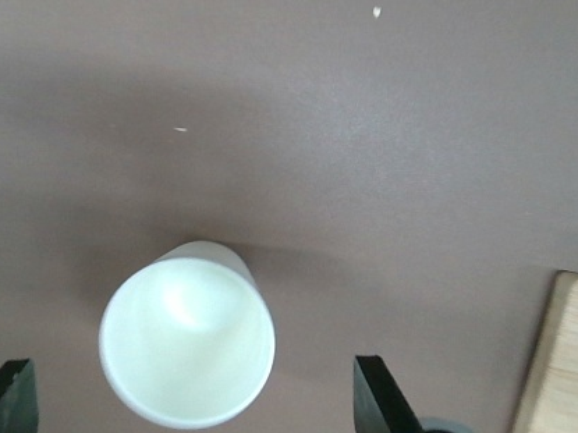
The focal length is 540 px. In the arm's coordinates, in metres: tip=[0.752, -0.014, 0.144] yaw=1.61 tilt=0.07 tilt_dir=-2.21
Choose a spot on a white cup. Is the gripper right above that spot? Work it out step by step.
White cup: at (188, 341)
Where the gripper would land: (223, 255)
Offset right in the image ~ -0.019 m
Offset up in the image ~ -0.046 m
Image right, in the arm's axes = (cos(yaw), sin(yaw)) = (cos(1.61), sin(1.61)) = (-0.039, 0.999)
Image up, in the arm's axes = (-sin(yaw), cos(yaw)) = (-0.999, -0.039)
Move = offset right * image right + offset up * image up = -0.019 * (-0.039, 0.999) + (-0.046) * (-0.999, -0.039) = (0.047, -0.017) m
Target = tip + move = (0.752, -0.014) + (0.047, -0.017) = (0.799, -0.031) m
Length of the move = sqrt(0.047**2 + (-0.017)**2) = 0.050 m
Lined up (within 0.02 m)? 0.050 >= 0.02, so no
